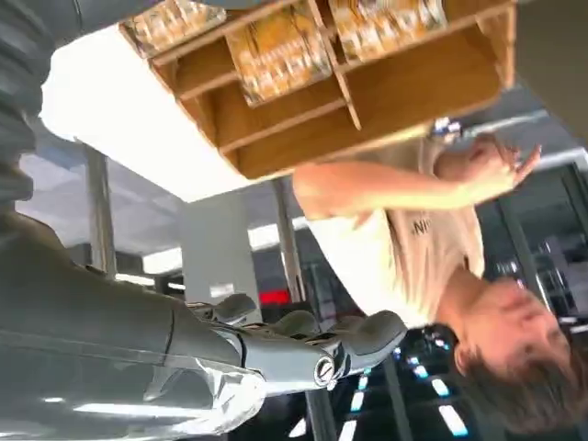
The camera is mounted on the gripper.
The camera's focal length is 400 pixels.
Input: Not the pixel distance, the real one: how far is the box near (422, 92) from point (420, 226)?
Output: 48.1 centimeters
Input: Compute the depth of the box near (422, 92) in camera coordinates.
Output: 26.2 centimeters
Input: How far is it from point (350, 183) over to point (404, 286)?
Output: 24.6 centimeters
Input: From the camera, how far is point (446, 98)?
Output: 25.7 centimeters
